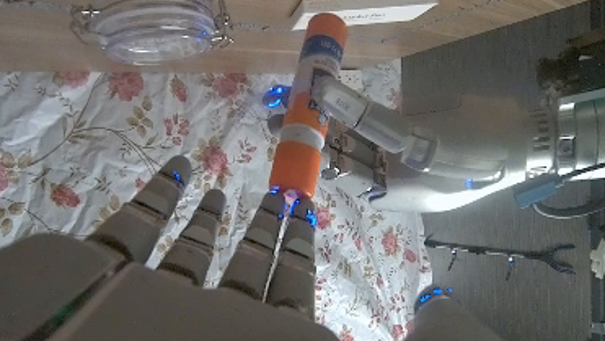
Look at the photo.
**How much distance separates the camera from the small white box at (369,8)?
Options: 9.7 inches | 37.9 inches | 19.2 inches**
19.2 inches

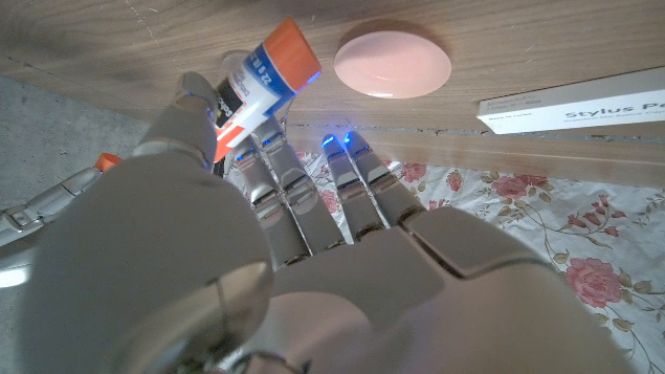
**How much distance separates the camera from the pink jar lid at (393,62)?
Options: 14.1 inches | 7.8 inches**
7.8 inches

